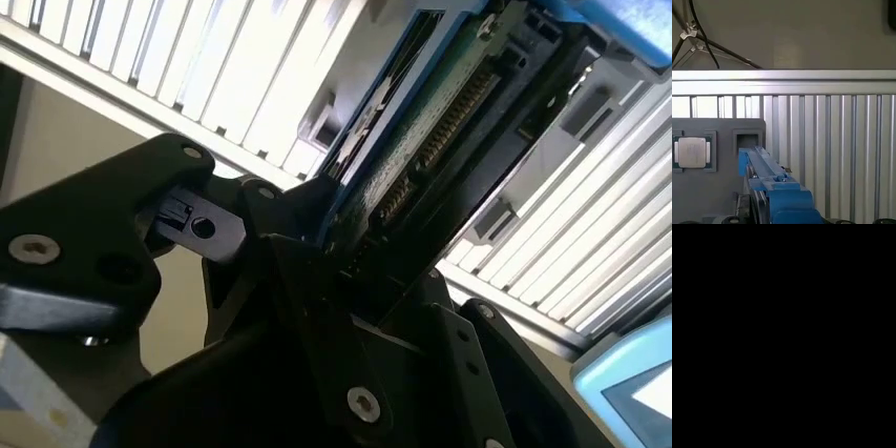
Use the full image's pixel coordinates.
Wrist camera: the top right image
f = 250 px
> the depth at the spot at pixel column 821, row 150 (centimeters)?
The spot at pixel column 821, row 150 sits about 38.8 centimeters away.
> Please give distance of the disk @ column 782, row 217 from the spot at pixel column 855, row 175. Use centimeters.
Roughly 31.2 centimeters.
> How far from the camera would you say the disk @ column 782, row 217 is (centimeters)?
10.9 centimeters or so.
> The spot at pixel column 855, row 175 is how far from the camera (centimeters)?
Approximately 39.7 centimeters.
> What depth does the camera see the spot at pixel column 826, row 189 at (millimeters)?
About 386 millimeters.
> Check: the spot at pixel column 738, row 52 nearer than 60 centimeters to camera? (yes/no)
no
